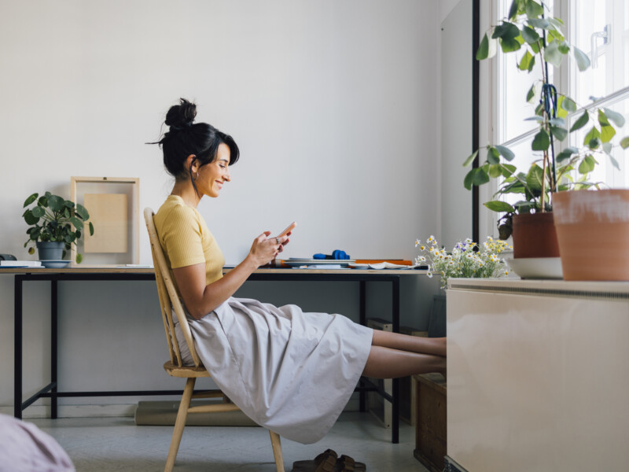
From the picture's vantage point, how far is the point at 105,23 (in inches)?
114

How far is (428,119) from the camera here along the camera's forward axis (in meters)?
3.07

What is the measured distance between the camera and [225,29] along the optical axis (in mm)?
2945

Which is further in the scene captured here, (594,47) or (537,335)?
(594,47)

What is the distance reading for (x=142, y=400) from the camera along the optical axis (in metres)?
2.84

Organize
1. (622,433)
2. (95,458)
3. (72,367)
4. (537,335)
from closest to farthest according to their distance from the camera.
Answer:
(622,433), (537,335), (95,458), (72,367)

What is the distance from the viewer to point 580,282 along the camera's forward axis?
2.72 feet

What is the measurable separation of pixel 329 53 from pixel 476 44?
0.79 meters

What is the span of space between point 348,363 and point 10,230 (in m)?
2.01

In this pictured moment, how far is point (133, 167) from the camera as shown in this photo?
2.87 metres

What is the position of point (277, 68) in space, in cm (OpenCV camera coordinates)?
(-20, -90, 297)

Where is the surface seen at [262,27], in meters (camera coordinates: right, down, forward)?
(-0.28, -1.12, 2.97)

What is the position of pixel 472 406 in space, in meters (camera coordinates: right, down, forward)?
(0.34, 0.37, 1.19)

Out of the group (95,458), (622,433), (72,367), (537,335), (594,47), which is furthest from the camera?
(72,367)

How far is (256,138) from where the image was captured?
2.95m

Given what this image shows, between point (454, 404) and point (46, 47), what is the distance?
8.83ft

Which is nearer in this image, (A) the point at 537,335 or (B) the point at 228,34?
(A) the point at 537,335

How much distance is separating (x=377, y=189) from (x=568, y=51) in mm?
1866

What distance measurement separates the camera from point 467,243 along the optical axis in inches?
82.7

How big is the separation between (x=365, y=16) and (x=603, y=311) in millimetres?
2621

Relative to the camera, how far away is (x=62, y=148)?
2.83 metres

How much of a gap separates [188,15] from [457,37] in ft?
4.64

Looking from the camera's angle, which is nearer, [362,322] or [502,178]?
[502,178]
